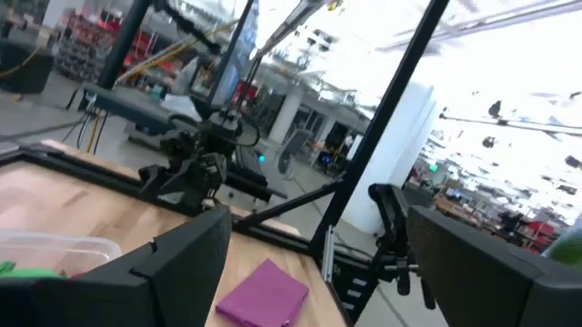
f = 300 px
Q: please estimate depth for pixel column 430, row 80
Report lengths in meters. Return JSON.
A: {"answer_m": 3.93}
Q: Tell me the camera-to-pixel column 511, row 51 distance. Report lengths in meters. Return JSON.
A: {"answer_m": 3.40}
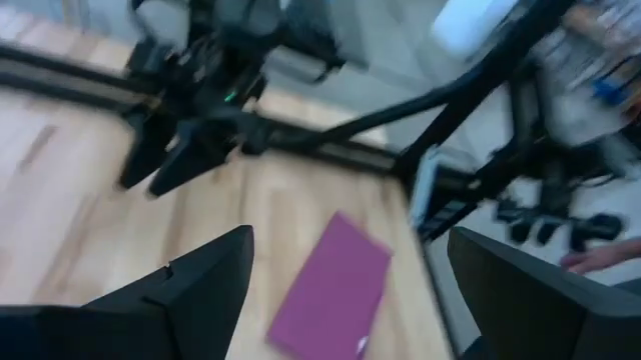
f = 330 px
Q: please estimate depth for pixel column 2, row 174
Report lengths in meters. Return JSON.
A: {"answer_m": 0.36}
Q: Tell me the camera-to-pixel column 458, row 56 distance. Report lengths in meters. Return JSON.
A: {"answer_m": 2.98}
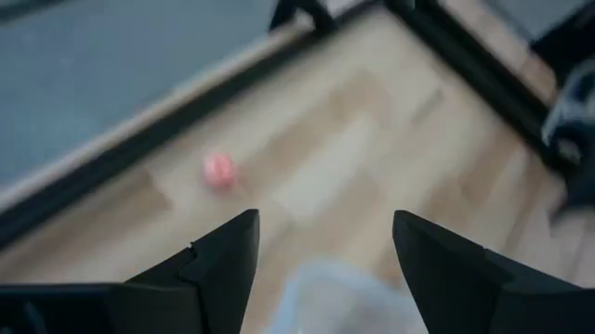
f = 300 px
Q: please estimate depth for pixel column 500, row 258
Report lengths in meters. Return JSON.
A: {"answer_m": 0.07}
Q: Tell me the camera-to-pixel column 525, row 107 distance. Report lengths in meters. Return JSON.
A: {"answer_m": 0.43}
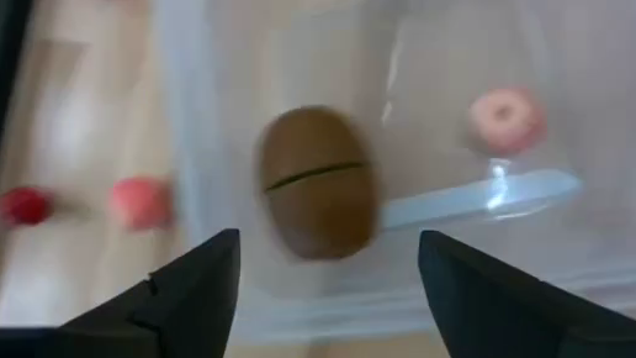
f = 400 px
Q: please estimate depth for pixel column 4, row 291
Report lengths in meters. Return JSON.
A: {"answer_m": 0.24}
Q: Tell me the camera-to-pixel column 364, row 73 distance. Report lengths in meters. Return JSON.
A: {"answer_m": 0.20}
